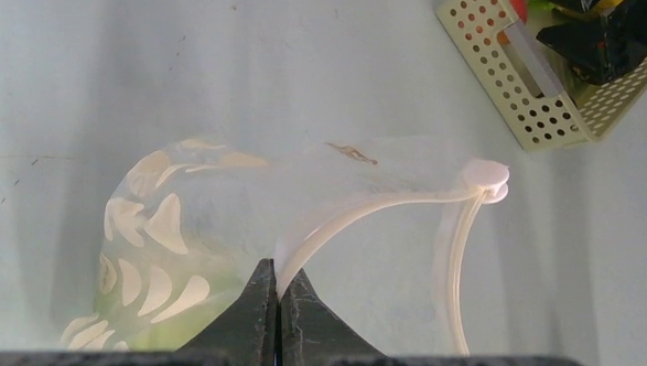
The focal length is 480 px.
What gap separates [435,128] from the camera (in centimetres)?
50.2

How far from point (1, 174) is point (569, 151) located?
58.4cm

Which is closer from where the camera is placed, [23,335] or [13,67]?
[23,335]

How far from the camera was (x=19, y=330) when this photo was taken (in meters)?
0.301

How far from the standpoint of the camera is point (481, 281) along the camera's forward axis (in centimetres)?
49.1

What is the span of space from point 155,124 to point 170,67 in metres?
0.050

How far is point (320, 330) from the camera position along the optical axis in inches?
3.55

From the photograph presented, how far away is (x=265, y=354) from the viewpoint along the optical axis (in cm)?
7.9

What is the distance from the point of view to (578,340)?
0.537m

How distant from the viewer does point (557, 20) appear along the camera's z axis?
530mm

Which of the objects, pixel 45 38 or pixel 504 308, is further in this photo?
pixel 504 308

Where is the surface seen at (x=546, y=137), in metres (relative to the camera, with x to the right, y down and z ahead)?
(0.231, -0.047, 0.517)

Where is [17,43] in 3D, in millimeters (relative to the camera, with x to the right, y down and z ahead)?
(-226, -103, 338)

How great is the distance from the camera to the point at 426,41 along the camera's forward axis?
51.9 cm

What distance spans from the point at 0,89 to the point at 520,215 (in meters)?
0.502

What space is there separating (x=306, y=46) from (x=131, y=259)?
0.256m

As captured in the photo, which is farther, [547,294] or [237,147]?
[547,294]
